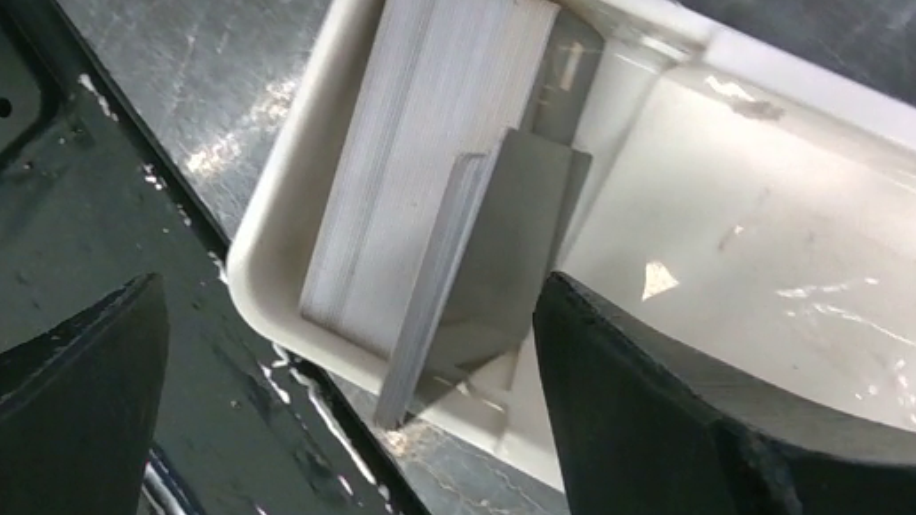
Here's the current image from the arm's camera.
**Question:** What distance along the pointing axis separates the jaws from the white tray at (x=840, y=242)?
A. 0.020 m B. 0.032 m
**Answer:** B. 0.032 m

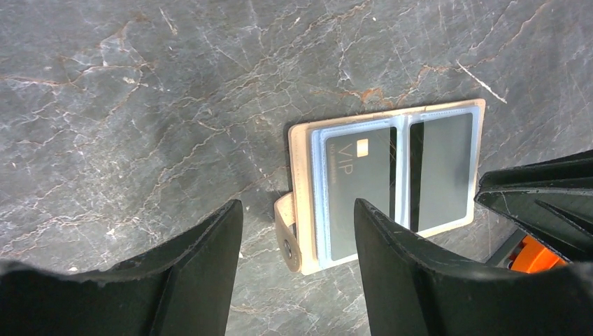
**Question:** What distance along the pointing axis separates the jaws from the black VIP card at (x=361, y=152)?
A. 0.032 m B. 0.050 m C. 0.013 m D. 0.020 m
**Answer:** B. 0.050 m

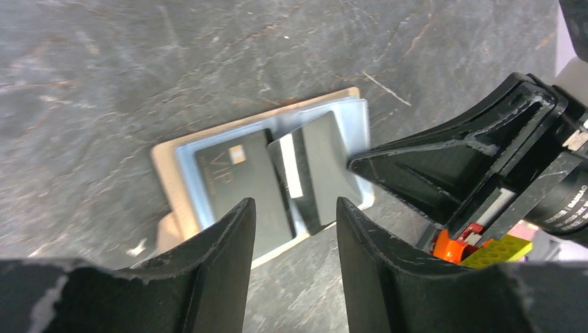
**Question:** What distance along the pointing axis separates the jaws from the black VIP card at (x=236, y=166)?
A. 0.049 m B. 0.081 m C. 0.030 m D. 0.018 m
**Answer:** A. 0.049 m

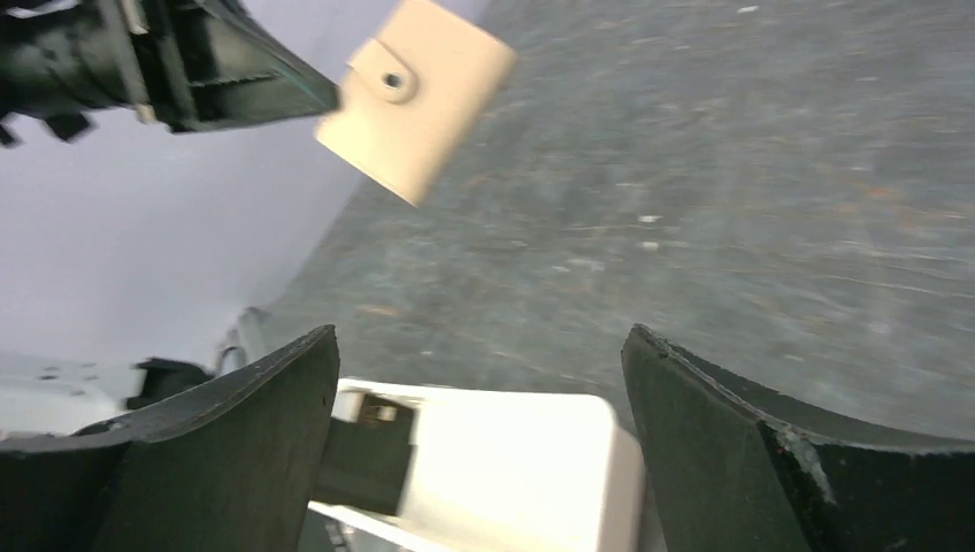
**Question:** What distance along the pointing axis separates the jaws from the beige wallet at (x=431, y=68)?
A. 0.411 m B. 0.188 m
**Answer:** B. 0.188 m

